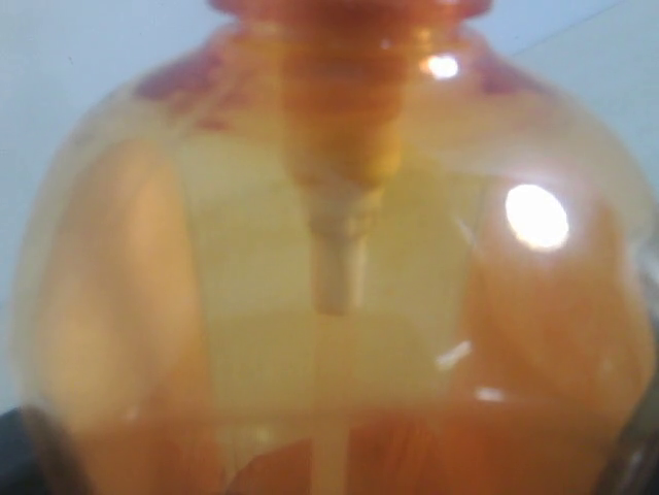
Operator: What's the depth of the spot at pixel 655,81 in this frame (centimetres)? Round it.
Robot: about 39cm
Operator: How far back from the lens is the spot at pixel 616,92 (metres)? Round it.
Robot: about 0.40m
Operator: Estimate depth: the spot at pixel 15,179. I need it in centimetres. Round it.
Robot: about 47cm
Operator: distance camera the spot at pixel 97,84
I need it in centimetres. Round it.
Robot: about 43cm
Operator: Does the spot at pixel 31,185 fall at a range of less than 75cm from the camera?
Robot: yes
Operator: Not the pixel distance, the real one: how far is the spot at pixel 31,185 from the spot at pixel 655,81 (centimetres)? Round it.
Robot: about 53cm
